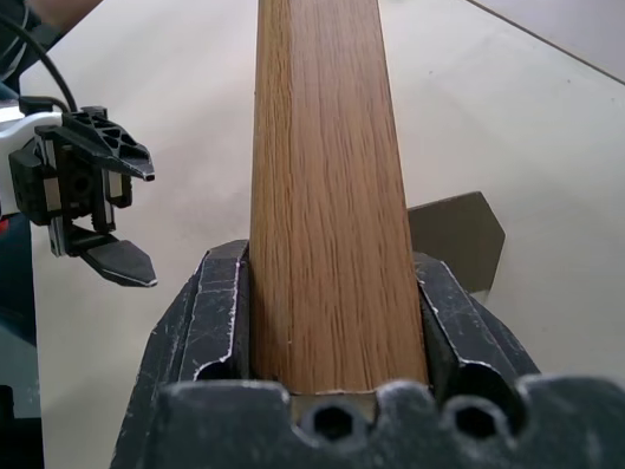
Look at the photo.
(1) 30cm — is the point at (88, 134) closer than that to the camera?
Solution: yes
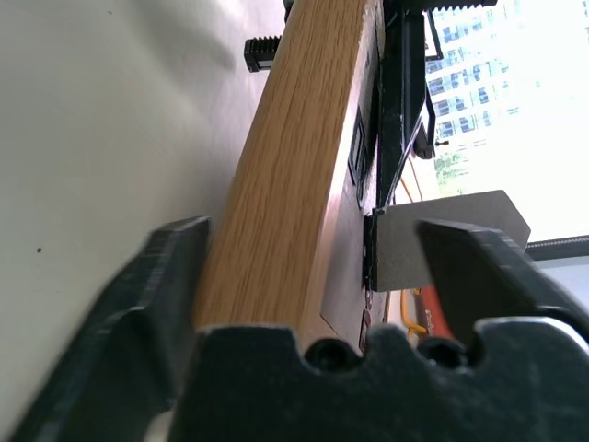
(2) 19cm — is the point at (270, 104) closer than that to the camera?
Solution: yes
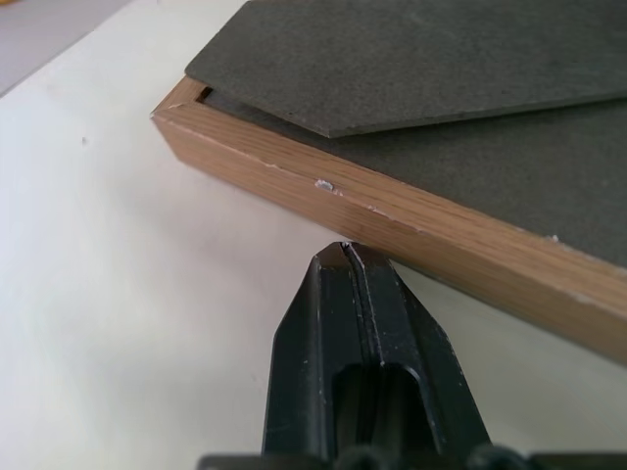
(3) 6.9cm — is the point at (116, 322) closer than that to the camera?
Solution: no
